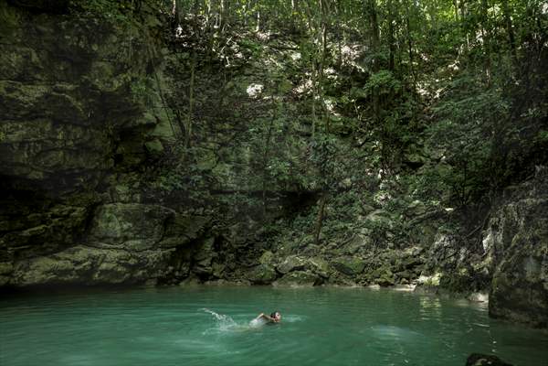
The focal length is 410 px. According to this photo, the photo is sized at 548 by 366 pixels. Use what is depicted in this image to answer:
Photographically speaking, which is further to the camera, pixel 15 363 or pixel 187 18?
pixel 187 18

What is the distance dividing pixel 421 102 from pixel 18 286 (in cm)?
1874

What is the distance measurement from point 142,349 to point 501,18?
51.5 feet

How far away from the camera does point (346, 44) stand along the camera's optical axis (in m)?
23.4

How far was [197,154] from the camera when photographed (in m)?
17.0

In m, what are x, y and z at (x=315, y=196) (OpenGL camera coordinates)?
(1.82, -0.58, -17.84)

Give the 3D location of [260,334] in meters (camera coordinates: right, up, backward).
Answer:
(-0.24, -2.79, -7.53)

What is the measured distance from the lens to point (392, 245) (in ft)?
48.5

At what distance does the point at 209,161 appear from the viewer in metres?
17.0

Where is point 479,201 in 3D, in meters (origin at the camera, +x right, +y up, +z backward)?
(6.77, -0.62, -13.41)

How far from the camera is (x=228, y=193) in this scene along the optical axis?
16875 mm

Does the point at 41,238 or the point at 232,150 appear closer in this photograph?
the point at 41,238

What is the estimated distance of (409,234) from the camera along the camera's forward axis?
1486 cm

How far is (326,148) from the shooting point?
1669 cm

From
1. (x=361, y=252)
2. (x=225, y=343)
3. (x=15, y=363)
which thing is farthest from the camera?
(x=361, y=252)

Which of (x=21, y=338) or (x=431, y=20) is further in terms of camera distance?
(x=431, y=20)

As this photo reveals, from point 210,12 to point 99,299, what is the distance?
14954mm

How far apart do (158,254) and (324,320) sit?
24.9ft

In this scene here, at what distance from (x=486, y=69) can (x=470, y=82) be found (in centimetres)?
88

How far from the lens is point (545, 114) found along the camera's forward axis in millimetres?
11836

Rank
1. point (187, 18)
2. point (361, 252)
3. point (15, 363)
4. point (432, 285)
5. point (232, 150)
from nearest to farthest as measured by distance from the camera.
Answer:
point (15, 363) < point (432, 285) < point (361, 252) < point (232, 150) < point (187, 18)

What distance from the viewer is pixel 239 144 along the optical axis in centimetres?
1786

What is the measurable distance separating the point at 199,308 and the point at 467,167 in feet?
32.9
